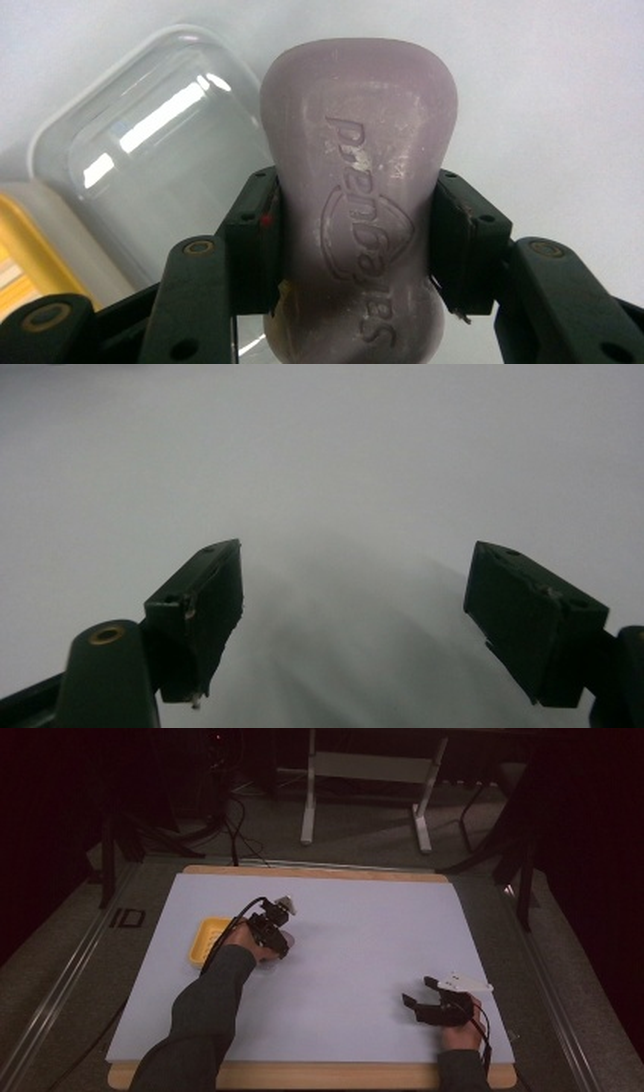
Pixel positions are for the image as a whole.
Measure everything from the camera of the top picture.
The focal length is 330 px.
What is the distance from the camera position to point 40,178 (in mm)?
146

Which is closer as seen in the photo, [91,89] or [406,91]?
[406,91]

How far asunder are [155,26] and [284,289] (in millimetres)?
126

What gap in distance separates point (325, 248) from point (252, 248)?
18mm

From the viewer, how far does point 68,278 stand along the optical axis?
117mm

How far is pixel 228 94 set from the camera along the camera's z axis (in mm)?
144

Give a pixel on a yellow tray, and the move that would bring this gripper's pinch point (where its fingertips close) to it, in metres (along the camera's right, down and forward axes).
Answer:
(19, 251), offset (-0.113, 0.016, -0.002)

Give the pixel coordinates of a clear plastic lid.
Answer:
[152, 160]

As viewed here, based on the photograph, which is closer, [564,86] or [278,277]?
[278,277]

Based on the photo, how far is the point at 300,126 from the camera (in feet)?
0.260

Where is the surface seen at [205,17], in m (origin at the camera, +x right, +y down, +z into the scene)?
(-0.050, -0.071, 0.140)

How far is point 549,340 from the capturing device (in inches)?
2.05

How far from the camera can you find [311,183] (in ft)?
0.263

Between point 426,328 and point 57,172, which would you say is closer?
point 426,328

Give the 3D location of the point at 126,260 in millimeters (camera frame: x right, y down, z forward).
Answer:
(-89, 36, 150)

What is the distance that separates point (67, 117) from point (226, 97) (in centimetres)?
7.1

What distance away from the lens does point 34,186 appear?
0.134 m

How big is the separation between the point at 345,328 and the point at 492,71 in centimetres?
12.8

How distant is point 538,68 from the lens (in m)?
0.145
